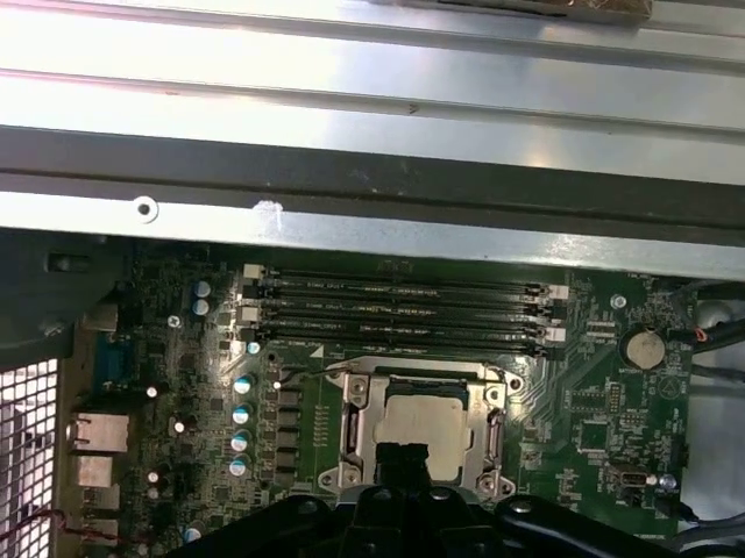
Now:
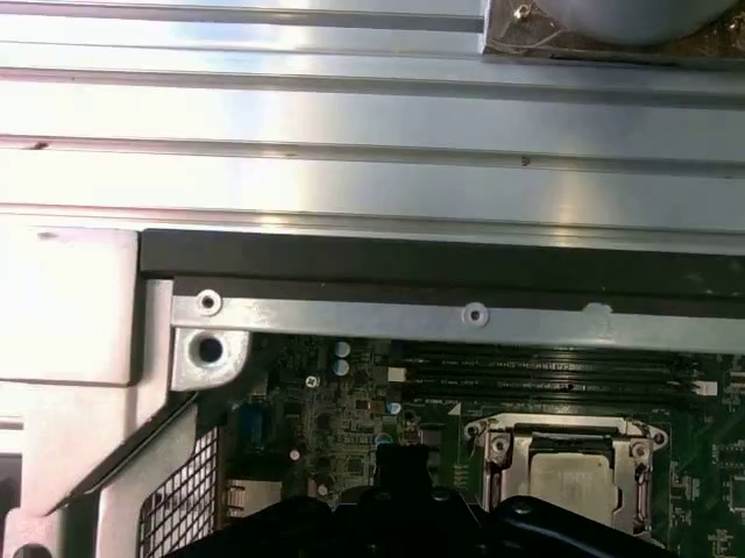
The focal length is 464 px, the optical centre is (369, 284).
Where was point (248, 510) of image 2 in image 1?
[95, 443]
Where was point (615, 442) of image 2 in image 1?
[470, 385]
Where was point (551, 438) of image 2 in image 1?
[408, 381]
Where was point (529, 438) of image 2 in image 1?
[386, 381]
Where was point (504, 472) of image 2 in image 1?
[361, 412]
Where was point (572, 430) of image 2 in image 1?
[430, 374]
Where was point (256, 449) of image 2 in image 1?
[117, 387]
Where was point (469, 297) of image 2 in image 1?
[139, 192]
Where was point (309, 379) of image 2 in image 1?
[171, 319]
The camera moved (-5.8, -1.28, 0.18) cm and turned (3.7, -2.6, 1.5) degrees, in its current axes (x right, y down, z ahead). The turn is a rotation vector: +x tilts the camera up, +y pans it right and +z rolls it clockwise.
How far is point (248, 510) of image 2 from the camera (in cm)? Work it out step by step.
In image 1: (95, 443)
Lens distortion: small
With the camera's turn undone = (95, 443) rotated by (-3.7, 2.6, -1.5) degrees = (121, 480)
Shift in x = 121 − 248 = -127 px
Pixels from centre = 121 − 369 = -248 px
Depth = (focal length × move right − pixels from centre × move ahead) / shift = (464 × (-5.8) − (-248) × 0.18) / (-127) = (-2691.2 − (-44.64)) / (-127) = -2646.56 / (-127) = 20.8 cm
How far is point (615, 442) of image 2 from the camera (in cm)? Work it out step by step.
In image 1: (470, 385)
Lens distortion: small
With the camera's turn undone = (470, 385) rotated by (-3.7, 2.6, -1.5) degrees = (497, 415)
Shift in x = 497 − 615 = -118 px
Pixels from centre = 497 − 369 = 128 px
Depth = (focal length × move right − pixels from centre × move ahead) / shift = (464 × (-5.8) − 128 × 0.18) / (-118) = (-2691.2 − 23.04) / (-118) = -2714.24 / (-118) = 23.0 cm
